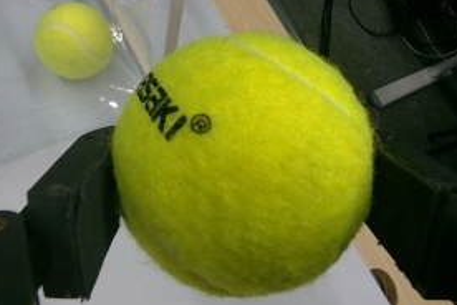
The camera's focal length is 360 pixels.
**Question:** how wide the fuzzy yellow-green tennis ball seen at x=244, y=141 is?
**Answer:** 2.2 inches

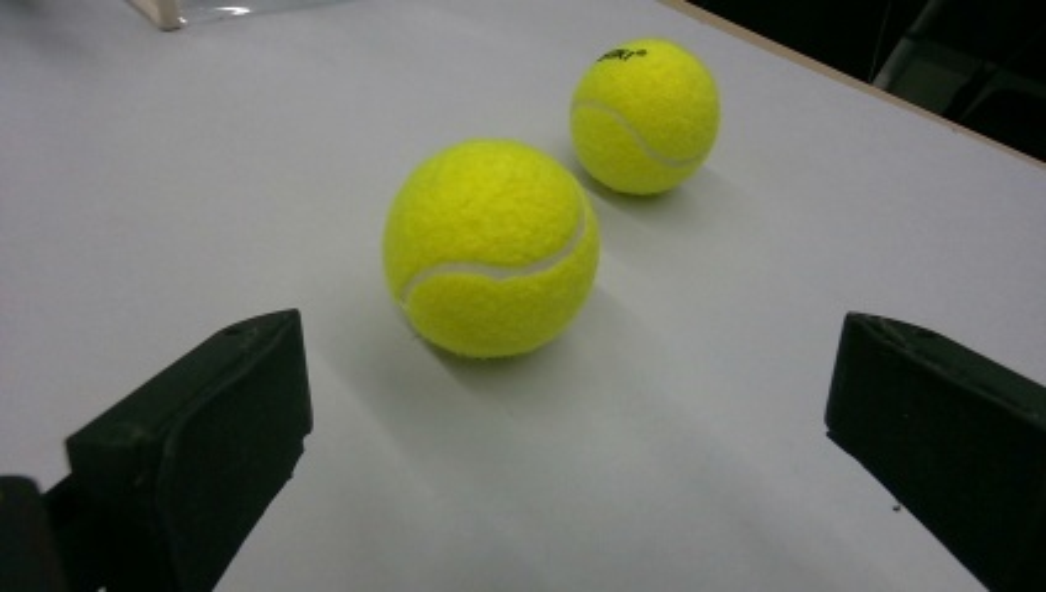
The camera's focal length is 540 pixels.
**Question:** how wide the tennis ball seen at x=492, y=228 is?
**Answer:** 2.4 inches

